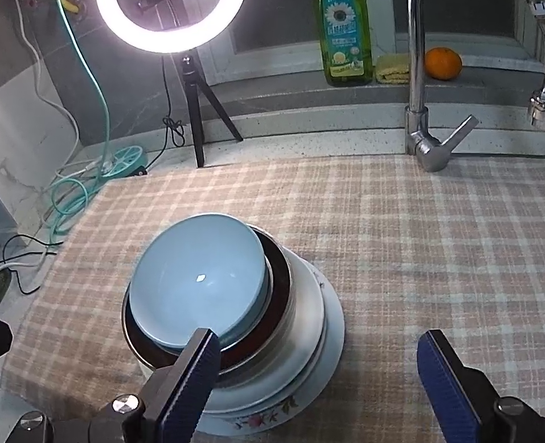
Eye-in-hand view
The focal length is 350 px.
I want to know how far point 109,23 is from the camera.
A. 49 cm B. 160 cm C. 89 cm D. 289 cm
=> A
Next, the distance between point 475,138 and point 109,23.
A. 182 cm B. 112 cm C. 68 cm
=> C
how far away is point 159,154 from the camera in this shot
A. 72 cm B. 112 cm C. 46 cm D. 30 cm
=> A
Distance from point 136,324 to point 159,154?
A. 110 cm B. 54 cm C. 26 cm
=> B
which is deeper point 475,138 or point 519,422
A. point 519,422 B. point 475,138
=> B
which one closer to camera, point 136,324 or point 134,24?
A. point 136,324 B. point 134,24
=> A
